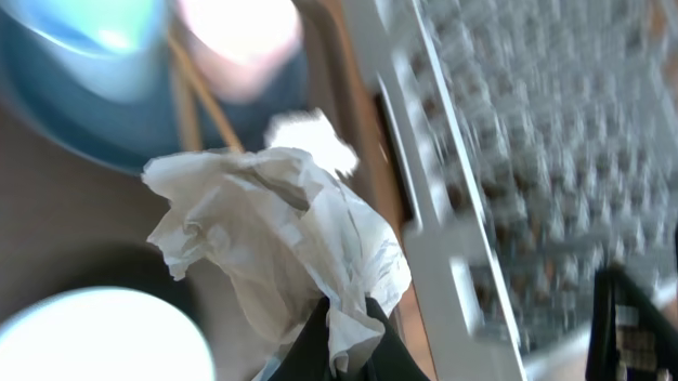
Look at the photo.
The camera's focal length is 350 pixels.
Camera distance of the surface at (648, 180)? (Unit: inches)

Roughly 19.9 in

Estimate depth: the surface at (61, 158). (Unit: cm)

Roughly 25.4 cm

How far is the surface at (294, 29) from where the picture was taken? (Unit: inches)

Roughly 10.0 in

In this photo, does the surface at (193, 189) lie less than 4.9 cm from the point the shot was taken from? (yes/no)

No

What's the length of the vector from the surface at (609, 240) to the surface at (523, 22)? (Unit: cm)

Roughly 31.2 cm

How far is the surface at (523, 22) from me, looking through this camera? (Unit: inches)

Roughly 18.2 in

